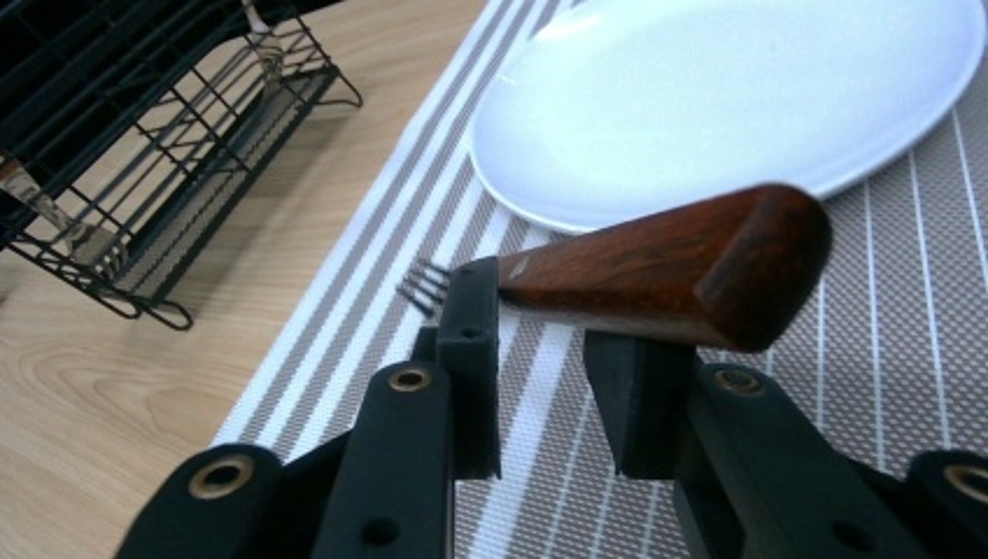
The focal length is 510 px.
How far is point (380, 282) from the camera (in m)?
0.243
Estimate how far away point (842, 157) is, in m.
0.167
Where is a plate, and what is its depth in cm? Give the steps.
Location: (744, 94)
Endpoints: (474, 116), (940, 116)
Apparent size = 940 - 474 = 466 px
Physical size ~ 18.7 cm
Distance from the camera = focal length * physical size / apparent size = 510 * 18.7 / 466 = 20.5 cm
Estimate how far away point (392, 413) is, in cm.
6.6
